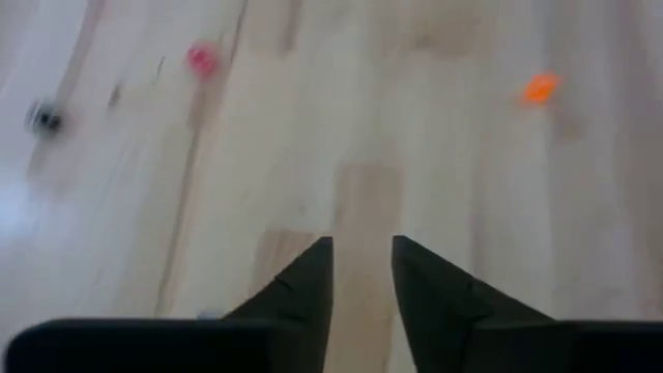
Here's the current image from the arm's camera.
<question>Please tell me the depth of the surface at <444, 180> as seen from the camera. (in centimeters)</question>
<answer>21.6</answer>
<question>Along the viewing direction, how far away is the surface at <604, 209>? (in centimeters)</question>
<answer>20.5</answer>
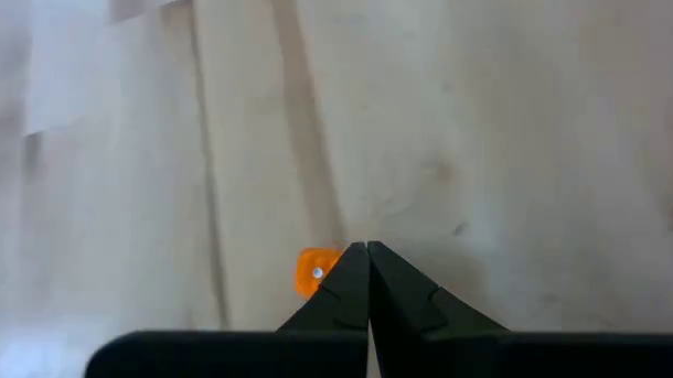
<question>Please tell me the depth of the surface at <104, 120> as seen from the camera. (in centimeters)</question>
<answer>14.5</answer>
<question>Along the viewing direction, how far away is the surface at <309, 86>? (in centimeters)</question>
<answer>12.8</answer>
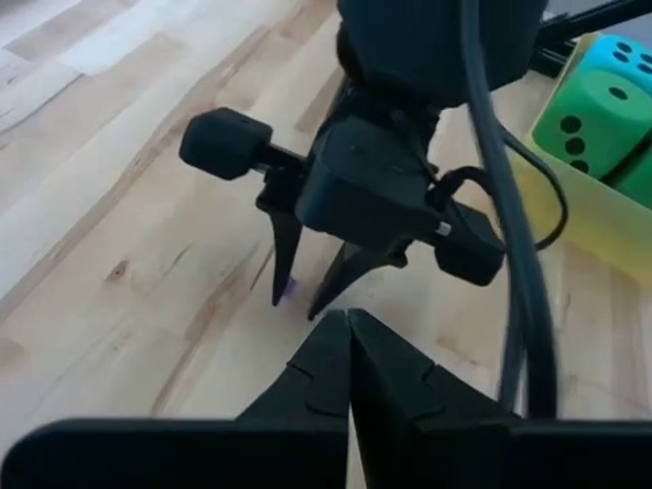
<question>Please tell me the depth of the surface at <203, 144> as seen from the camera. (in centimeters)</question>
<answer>22.7</answer>
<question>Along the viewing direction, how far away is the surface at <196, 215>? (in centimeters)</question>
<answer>32.8</answer>
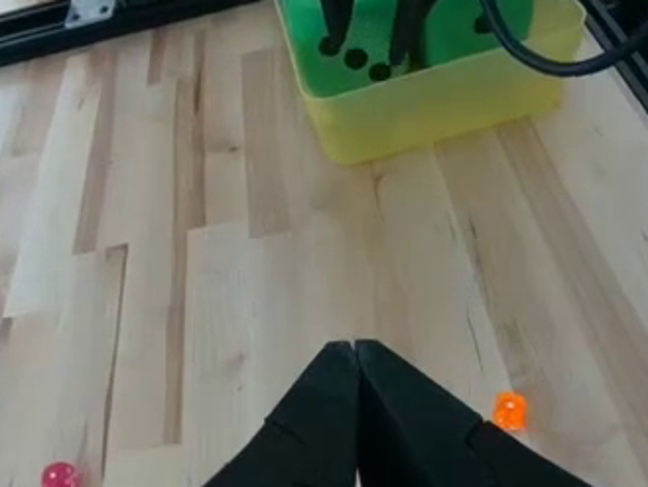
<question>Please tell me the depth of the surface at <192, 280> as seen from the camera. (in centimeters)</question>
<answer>41.2</answer>
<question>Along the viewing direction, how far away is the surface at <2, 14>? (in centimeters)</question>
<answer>67.0</answer>
